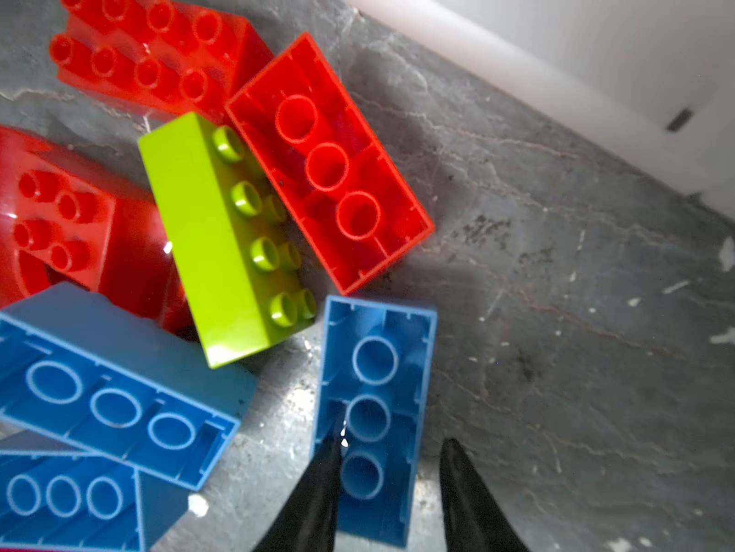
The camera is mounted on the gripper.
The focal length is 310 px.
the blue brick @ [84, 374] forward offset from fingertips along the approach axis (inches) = 0.3
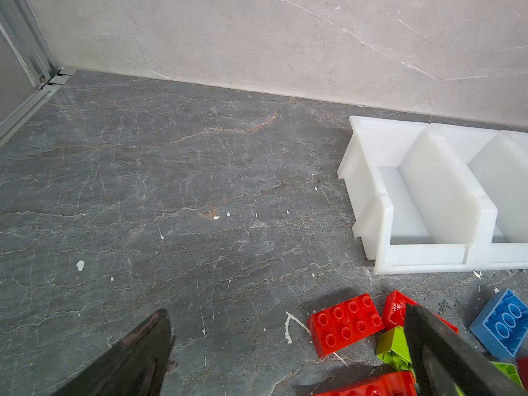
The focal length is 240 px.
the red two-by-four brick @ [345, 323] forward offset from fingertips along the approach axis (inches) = 3.2
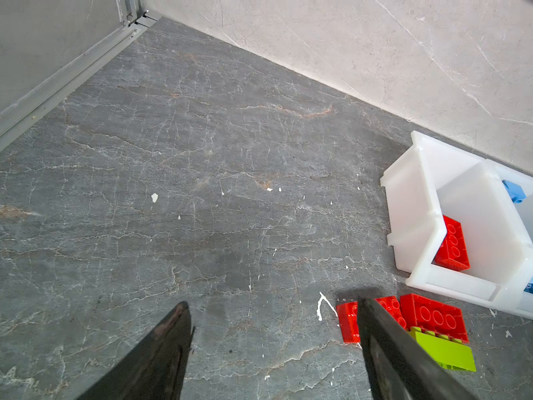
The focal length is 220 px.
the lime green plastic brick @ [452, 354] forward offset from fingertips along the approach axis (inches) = 2.4
